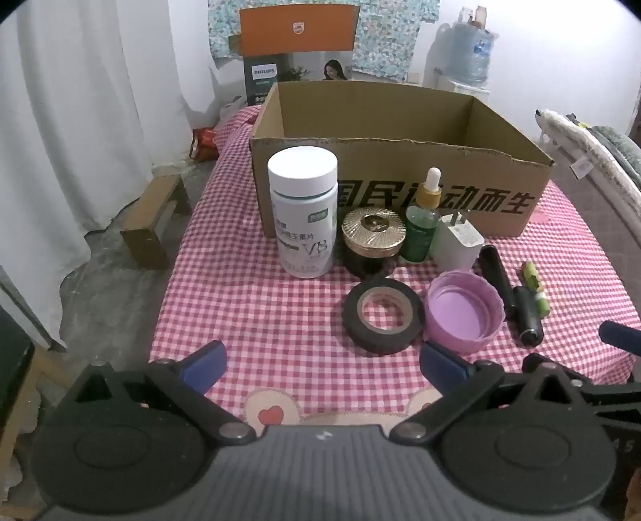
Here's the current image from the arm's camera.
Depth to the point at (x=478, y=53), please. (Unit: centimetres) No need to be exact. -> 118 cm
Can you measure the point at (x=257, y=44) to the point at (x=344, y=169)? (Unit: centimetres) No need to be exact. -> 102 cm
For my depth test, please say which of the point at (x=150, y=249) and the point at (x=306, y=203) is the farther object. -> The point at (x=150, y=249)
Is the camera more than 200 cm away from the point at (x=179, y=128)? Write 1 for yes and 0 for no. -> 0
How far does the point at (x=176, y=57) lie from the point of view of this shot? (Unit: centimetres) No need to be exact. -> 107 cm
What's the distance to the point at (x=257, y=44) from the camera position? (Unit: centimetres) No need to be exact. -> 87 cm
